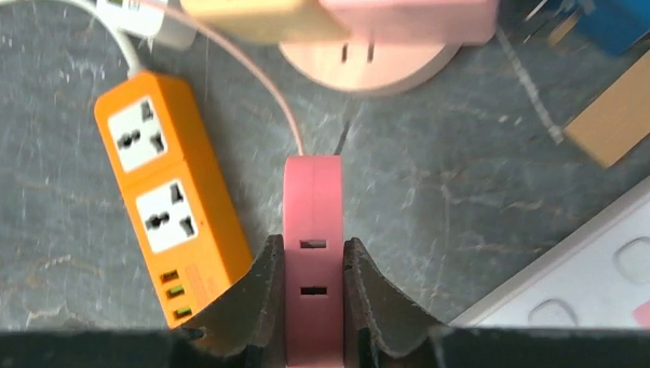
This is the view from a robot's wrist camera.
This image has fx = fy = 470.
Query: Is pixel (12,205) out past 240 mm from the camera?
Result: Yes
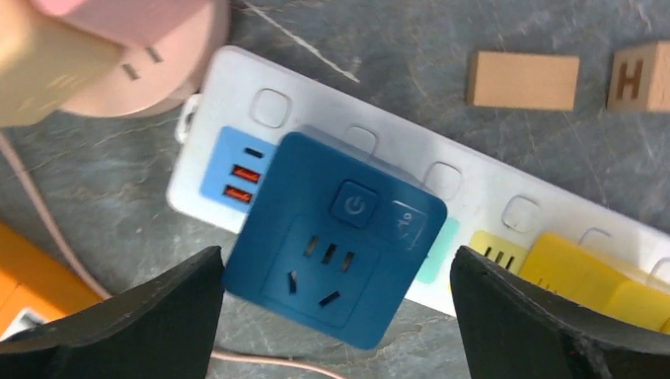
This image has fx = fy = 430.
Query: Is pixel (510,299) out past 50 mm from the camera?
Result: Yes
